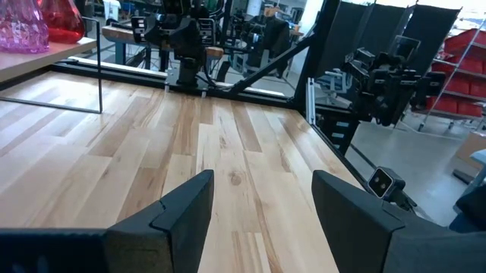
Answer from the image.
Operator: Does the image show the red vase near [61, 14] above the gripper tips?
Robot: Yes.
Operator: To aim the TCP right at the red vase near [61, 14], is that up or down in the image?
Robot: Shift up, then it points at the red vase near [61, 14].
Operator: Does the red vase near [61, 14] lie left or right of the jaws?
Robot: Left, that's it.
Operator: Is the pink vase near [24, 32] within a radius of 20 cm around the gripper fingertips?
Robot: no
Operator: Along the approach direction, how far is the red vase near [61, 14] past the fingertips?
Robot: 31.4 cm forward.
